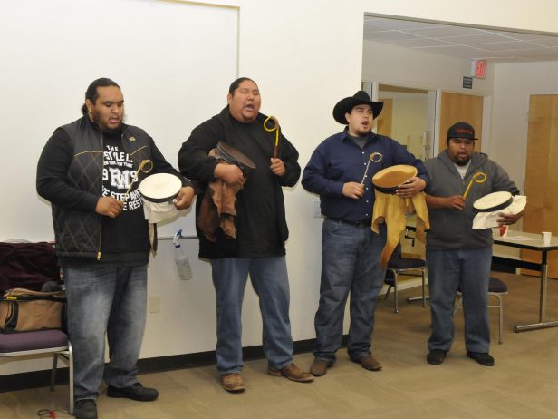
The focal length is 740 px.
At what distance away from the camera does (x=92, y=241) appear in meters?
3.66

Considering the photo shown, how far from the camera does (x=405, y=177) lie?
4.39 m

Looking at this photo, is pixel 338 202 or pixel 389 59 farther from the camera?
pixel 389 59

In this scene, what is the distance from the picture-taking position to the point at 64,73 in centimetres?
408

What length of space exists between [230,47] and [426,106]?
371 centimetres

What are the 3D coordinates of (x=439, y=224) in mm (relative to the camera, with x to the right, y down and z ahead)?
(1046, 97, 4792)

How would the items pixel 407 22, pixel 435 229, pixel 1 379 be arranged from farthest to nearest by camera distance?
pixel 407 22 → pixel 435 229 → pixel 1 379

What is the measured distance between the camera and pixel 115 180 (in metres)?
3.74

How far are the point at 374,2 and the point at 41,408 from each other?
3358 millimetres

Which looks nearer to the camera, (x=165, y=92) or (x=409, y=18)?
(x=165, y=92)

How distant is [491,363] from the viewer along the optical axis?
4830 millimetres

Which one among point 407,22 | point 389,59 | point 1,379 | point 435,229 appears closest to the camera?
point 1,379

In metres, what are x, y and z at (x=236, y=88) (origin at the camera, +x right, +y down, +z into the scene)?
(-0.24, -0.68, 4.15)

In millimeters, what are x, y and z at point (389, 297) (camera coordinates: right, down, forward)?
(1065, 847, 7065)

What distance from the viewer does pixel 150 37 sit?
14.1 feet

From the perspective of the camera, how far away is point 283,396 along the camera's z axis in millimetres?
4129

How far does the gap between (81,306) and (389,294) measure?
161 inches

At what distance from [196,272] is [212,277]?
17 cm

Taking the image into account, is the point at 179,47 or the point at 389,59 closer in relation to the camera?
the point at 179,47

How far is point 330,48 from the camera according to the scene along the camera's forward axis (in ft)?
16.3

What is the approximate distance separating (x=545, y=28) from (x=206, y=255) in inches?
142

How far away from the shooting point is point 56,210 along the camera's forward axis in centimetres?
371

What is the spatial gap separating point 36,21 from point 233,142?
4.09 ft
